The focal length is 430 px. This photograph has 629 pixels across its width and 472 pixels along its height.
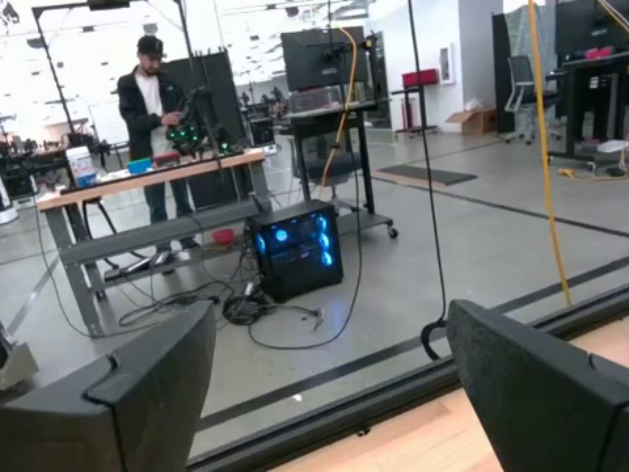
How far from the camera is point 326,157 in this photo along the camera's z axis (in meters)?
2.667

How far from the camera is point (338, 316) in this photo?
2.030 meters

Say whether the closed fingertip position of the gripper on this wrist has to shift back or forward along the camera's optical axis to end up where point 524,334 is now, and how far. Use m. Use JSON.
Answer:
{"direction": "back", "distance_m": 0.026}

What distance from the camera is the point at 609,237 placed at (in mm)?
2339

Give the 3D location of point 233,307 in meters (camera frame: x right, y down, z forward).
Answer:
(-0.437, 0.384, 2.259)

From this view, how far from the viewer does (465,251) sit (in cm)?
244.0

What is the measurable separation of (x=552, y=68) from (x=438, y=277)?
2.522 m

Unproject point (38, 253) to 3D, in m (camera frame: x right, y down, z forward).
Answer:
(-2.326, 0.148, 3.419)

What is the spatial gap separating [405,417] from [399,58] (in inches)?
191.96

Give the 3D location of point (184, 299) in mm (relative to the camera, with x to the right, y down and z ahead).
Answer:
(-756, 367, 2406)

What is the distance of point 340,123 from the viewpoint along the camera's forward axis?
253.1 centimetres

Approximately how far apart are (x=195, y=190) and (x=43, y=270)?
1592 mm

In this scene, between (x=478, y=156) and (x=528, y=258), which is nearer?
(x=528, y=258)

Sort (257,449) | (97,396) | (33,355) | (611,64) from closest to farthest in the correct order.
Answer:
(97,396), (257,449), (33,355), (611,64)

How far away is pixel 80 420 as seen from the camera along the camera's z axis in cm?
5.1

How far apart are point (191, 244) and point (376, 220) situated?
4.179ft

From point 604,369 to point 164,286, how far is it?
2.720 metres

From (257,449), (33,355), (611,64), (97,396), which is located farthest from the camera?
(611,64)

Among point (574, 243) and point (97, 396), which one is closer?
point (97, 396)

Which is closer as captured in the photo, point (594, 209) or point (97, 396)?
point (97, 396)

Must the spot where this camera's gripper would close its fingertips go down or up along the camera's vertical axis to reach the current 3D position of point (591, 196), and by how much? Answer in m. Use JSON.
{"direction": "up", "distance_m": 0.290}

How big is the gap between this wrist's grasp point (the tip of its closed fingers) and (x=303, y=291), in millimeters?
2258

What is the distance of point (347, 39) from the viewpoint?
7.533ft

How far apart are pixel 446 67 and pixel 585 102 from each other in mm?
1792

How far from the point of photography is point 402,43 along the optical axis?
15.207ft

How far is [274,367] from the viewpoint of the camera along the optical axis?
1.735m

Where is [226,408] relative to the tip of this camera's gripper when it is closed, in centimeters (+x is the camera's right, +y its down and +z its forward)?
(-33.5, 62.2, 144.3)
